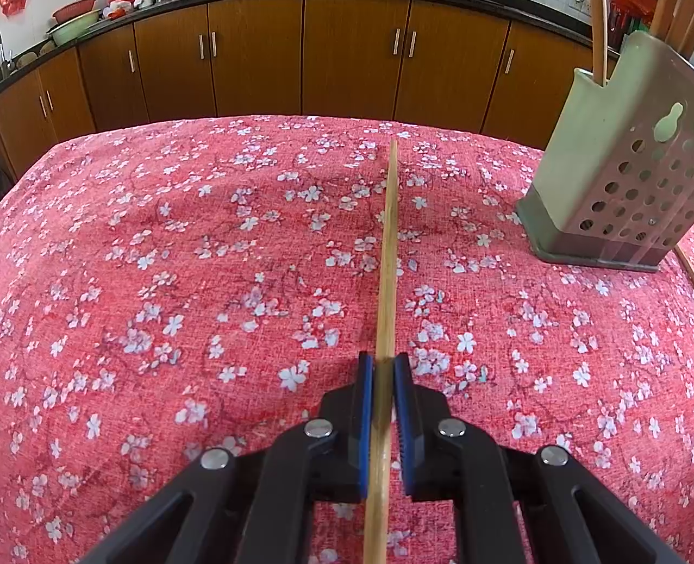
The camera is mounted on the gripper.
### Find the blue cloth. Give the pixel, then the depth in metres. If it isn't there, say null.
null

### Where in the image do you see a red floral tablecloth, and how far from the camera (in metres)? If it isn't there, say null.
(164,276), 0.152 metres

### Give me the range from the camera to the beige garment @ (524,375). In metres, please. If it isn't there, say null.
null

### As seen in the photo, which lies farther from the camera: the spot at (655,364) or the spot at (348,125)?
the spot at (348,125)

### How far off is the spot at (234,334) from the spot at (151,421)? In metres, please.
0.053 metres

### When you look at this photo, can you tell me which of the two, the perforated grey holder or the spot at (111,220), is positioned farther away from the camera that took it? If it isn't there, say null.
the spot at (111,220)

